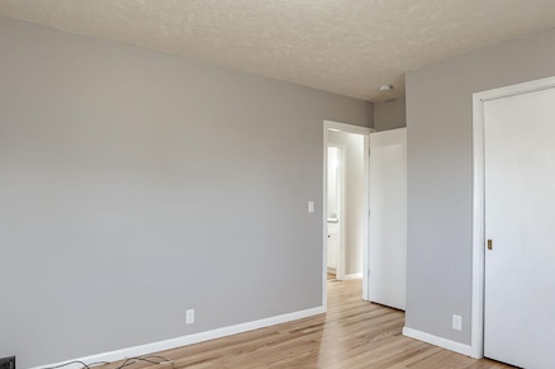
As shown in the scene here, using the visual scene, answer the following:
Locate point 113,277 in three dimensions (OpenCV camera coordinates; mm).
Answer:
(-1329, 752, 3074)

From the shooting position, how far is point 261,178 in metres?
4.01

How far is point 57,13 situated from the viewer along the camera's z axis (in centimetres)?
271

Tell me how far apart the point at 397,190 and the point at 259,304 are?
7.08ft

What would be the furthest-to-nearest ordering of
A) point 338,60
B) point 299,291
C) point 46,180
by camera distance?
point 299,291 → point 338,60 → point 46,180

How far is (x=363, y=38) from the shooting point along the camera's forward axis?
10.2 ft

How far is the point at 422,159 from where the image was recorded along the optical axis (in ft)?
12.1

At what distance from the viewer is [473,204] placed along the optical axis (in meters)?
3.29

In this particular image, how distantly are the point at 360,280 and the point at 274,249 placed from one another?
2750 millimetres

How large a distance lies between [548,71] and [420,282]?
2.01 meters

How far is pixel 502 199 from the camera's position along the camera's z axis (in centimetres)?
317

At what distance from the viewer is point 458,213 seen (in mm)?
3404

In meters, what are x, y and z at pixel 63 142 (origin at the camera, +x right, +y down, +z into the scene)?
(-1.62, -0.31, 2.92)

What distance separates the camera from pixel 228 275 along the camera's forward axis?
3.73 m

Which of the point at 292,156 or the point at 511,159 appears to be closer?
the point at 511,159

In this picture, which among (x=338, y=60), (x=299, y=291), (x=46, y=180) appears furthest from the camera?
(x=299, y=291)

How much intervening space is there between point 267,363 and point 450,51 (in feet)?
9.84

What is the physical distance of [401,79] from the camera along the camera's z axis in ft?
13.4

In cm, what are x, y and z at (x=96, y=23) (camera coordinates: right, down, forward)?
(-131, -116, 285)

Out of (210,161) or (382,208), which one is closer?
(210,161)

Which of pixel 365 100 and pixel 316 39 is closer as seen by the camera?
pixel 316 39

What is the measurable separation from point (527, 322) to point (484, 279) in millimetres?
428

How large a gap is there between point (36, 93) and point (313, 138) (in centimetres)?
272
